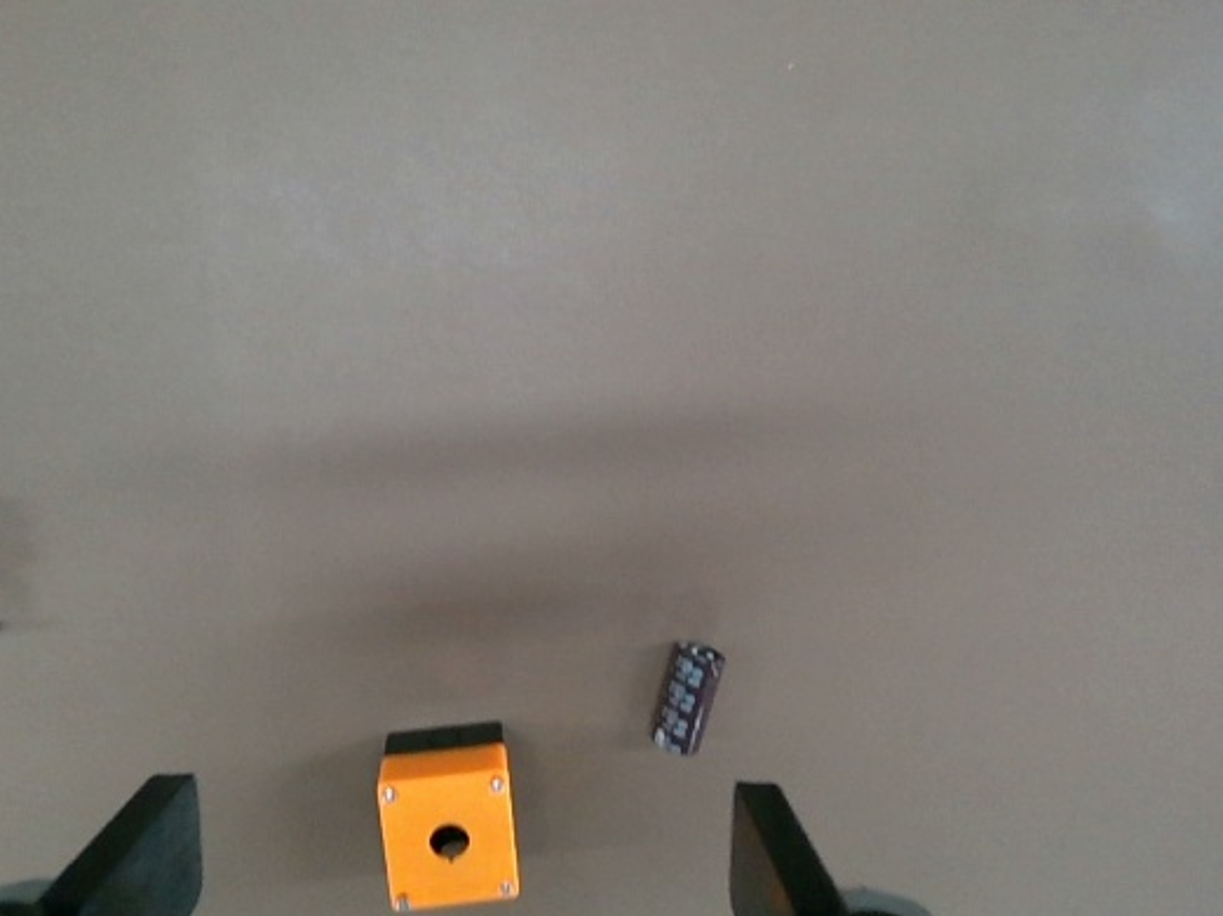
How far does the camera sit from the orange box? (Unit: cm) The orange box sits about 49.4 cm away.
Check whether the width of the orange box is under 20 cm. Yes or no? yes
